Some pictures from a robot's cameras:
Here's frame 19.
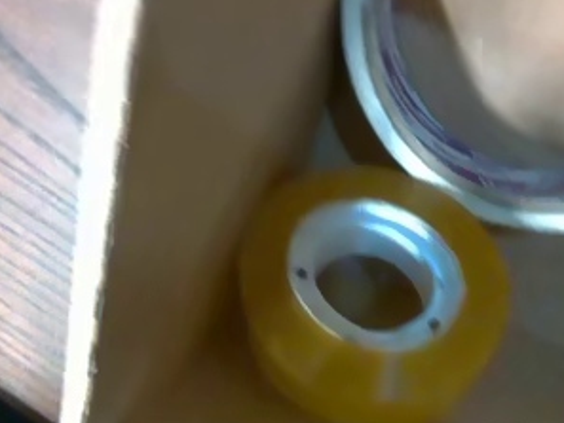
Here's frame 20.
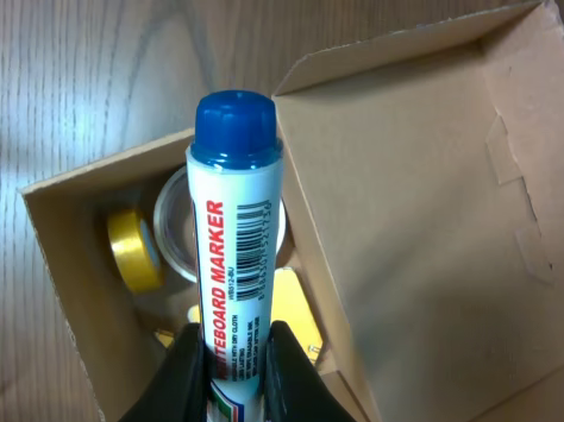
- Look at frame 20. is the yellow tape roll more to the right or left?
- Left
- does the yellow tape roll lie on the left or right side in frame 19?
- Right
